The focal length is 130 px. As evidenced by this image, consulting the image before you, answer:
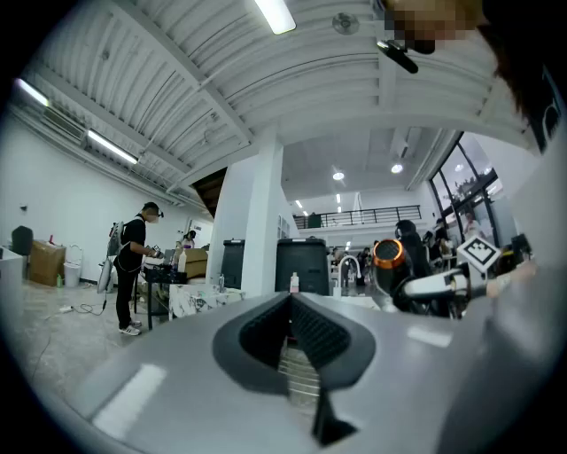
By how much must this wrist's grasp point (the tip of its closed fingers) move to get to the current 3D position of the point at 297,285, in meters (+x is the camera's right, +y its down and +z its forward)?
(0.078, 0.434, 0.943)

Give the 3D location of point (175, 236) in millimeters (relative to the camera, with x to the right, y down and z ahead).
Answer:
(-3298, 294, 3300)

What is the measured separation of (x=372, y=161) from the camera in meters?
5.16

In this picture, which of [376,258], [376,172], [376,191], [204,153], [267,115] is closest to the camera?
[376,258]

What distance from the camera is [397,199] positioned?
578.9 cm

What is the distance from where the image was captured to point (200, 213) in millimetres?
4117

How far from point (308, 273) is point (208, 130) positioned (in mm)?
2435

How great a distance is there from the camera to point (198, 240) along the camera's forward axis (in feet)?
12.65

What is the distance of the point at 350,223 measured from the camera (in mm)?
6409

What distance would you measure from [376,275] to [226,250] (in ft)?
5.52

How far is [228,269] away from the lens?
1518 mm

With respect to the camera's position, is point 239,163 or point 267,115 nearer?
point 267,115

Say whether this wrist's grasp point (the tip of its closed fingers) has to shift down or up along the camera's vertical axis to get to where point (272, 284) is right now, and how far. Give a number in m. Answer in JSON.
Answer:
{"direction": "down", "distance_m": 0.496}

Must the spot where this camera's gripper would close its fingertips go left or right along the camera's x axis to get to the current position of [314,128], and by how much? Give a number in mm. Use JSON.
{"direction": "right", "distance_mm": 348}

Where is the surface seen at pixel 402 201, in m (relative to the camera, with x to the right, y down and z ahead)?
(6.058, -1.296, 5.645)

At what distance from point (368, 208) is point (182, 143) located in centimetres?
762.9

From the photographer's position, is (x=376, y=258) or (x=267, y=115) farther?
(x=267, y=115)

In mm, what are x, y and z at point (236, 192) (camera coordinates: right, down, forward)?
(-792, -535, 2015)

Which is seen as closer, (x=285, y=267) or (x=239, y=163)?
(x=285, y=267)

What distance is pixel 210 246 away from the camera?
67.88 inches

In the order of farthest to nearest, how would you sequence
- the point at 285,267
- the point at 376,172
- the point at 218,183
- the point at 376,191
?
the point at 376,191, the point at 376,172, the point at 218,183, the point at 285,267

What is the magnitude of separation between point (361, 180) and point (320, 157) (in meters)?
2.54

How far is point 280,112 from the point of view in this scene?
4.760 feet

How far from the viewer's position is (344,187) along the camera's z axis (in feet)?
21.26

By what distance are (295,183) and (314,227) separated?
8.177 feet

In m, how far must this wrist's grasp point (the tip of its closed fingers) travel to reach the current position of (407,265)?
0.21

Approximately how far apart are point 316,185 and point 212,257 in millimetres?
6094
